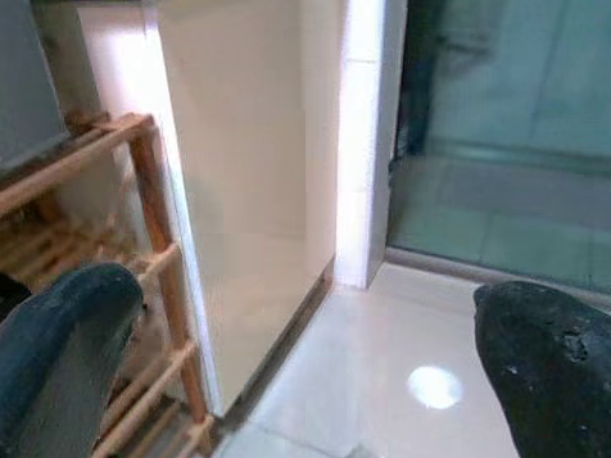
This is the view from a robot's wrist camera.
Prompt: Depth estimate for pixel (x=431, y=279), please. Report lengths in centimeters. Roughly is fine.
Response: It's 131 cm away.

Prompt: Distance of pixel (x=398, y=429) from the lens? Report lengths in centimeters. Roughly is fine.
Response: Approximately 95 cm.

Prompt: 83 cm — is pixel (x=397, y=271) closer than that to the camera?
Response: No

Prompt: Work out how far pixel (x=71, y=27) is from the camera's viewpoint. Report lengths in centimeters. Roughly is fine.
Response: I'd say 55 cm.

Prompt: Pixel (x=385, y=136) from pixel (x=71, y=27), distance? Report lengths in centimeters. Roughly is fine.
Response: ~69 cm

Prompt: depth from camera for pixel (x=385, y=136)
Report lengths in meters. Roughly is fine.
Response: It's 1.10 m away.

